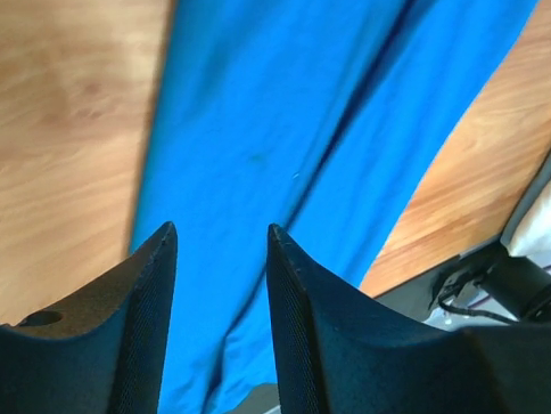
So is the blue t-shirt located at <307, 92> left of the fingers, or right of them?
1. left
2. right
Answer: 2
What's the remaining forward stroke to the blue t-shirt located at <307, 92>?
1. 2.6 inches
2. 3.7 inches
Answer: 2
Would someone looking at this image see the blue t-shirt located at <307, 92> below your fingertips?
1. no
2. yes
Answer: 1
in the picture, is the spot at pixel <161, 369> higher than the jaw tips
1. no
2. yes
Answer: 1
